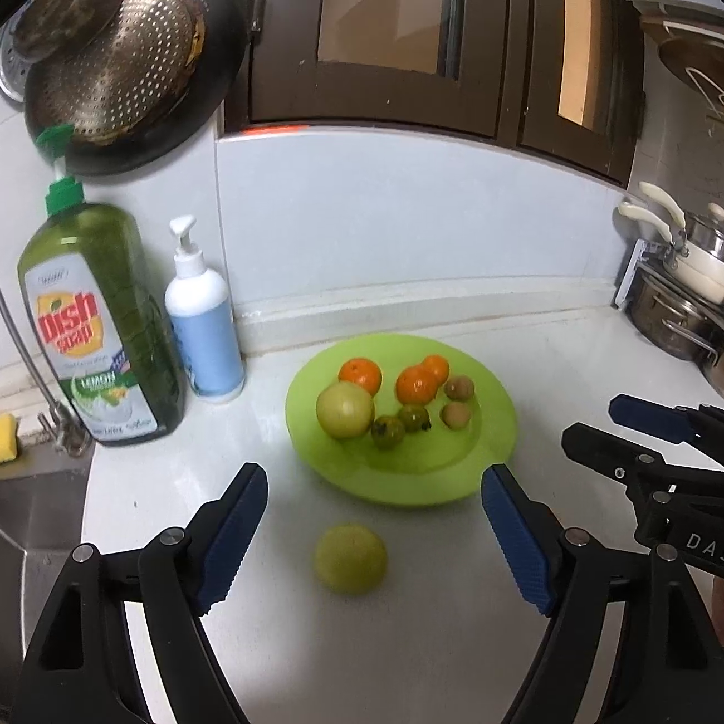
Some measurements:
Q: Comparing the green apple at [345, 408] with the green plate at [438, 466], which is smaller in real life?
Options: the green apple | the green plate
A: the green apple
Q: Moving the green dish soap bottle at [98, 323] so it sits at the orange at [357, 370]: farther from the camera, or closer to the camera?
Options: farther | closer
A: farther
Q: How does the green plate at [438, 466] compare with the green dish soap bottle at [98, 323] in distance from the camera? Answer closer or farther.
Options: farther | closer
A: farther
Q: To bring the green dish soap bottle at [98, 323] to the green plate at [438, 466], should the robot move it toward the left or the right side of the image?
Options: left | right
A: right
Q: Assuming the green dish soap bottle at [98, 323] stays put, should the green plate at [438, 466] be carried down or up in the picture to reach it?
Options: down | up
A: up
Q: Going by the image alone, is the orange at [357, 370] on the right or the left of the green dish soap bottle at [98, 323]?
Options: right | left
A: right
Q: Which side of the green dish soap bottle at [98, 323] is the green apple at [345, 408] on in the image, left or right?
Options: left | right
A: right
